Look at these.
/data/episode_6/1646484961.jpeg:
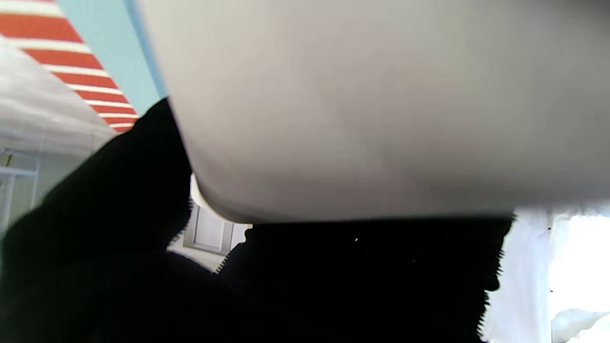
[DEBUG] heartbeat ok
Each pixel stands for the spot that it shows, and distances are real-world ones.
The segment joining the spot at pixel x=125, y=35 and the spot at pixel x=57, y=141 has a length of 24.8 centimetres.
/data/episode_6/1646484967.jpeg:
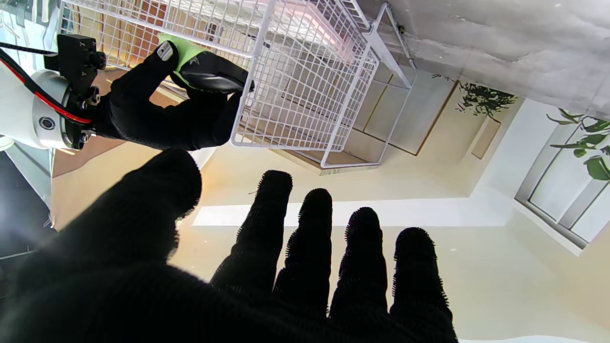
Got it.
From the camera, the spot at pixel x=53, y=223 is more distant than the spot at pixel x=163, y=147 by 96.0 centimetres.
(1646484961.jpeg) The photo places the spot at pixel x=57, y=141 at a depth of 25.1 centimetres.
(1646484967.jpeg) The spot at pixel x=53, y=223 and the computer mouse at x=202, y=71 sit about 151.7 centimetres from each other.
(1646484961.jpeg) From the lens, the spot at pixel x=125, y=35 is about 8.1 centimetres away.
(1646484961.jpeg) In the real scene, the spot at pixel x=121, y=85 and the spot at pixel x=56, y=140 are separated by 19.7 centimetres, point to point.
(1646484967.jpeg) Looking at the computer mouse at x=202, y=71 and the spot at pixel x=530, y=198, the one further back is the spot at pixel x=530, y=198.
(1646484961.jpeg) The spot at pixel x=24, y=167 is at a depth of 38.5 centimetres.
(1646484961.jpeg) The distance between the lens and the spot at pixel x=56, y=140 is 24.5 centimetres.
